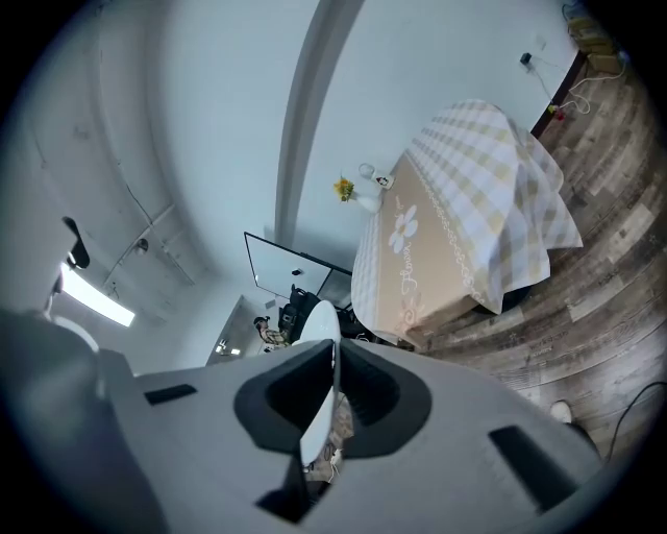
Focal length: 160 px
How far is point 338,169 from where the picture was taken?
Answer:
Around 99.0 centimetres.
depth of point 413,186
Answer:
Around 55.5 centimetres.
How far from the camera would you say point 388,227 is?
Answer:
Around 67.8 centimetres.
